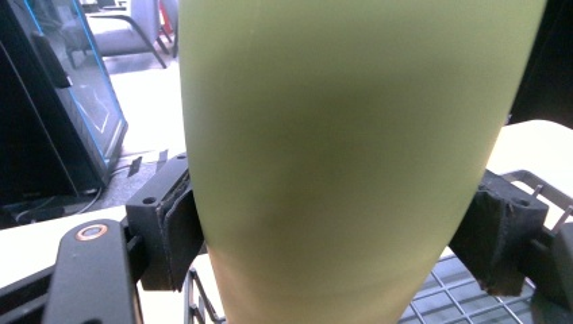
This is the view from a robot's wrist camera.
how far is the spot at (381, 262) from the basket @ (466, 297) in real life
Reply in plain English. Measured point to point, the basket @ (466, 297) and the spot at (381, 262) are 209 millimetres apart.
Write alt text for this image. A close-up of a green tapered object between the black jaws of a gripper.
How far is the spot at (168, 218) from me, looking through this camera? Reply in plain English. In this image, the depth of the spot at (168, 218) is roughly 73 millimetres.
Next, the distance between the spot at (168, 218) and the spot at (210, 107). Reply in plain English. The distance from the spot at (168, 218) to the spot at (210, 107) is 34 millimetres.
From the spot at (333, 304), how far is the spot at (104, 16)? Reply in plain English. The vector from the spot at (333, 304) to the spot at (104, 16) has a length of 3234 millimetres.
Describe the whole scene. A smooth green object that narrows toward the bottom fills the middle of the view, with black gripper jaws on either side of it. Below it are a pale surface and a dark wire rack or basket. In the bright background there are a dark glossy panel on the left, some cables and what looks like a grey chair.
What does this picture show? A black robotic gripper is holding a smooth, olive-green, tapered object above a pale surface and a dark wire rack or basket.
